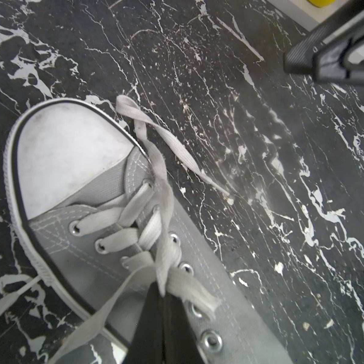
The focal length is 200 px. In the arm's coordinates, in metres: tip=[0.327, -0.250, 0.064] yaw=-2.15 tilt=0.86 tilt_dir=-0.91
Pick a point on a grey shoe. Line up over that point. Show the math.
Grey shoe: pixel (74, 158)
Spot straight below the gripper: (137, 278)
Gap right in the image ≈ -0.048 m
Gap up in the image ≈ 0.062 m
Image right, in the arm's axes = (cos(yaw), sin(yaw)) = (cos(-2.15), sin(-2.15)) = (-0.547, -0.837)
Image up, in the arm's axes = (-sin(yaw), cos(yaw)) = (0.837, -0.547)
Move = gap right * image right + gap up * image up = -0.048 * (-0.547, -0.837) + 0.062 * (0.837, -0.547) = (0.078, 0.006) m
New position = tip + move = (0.327, -0.250) + (0.078, 0.006) = (0.405, -0.244) m
Distance to move = sqrt(0.078^2 + 0.006^2) = 0.078 m
Lined up to begin with (within 0.02 m)? 0.078 >= 0.02, so no
